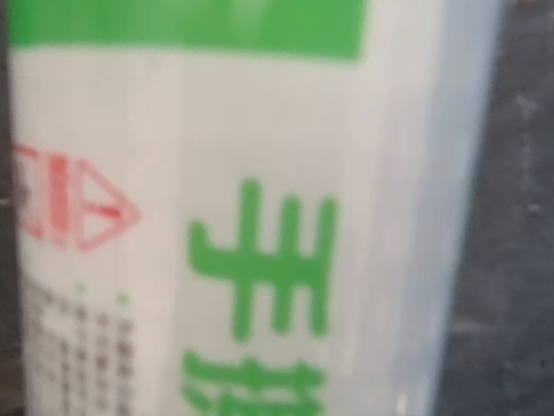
The actual distance between pixel <536, 392> and pixel <521, 46> is close to fifty-eight millimetres.
The distance between the lens and pixel <546, 385> is ninety-nine millimetres.
From pixel <529, 277> to pixel <479, 154> it is twenty-three millimetres.
In this image, the depth of pixel <479, 154> is roughly eighty-eight millimetres.
By my estimate, pixel <521, 46> is eighty-six millimetres from the camera.
Relative to the camera, pixel <529, 277> sits at a depth of ninety-four millimetres.
By my estimate, pixel <536, 392> is ninety-nine millimetres from the camera.
Pixel <20, 409> lies at roughly eighty-four millimetres from the camera.
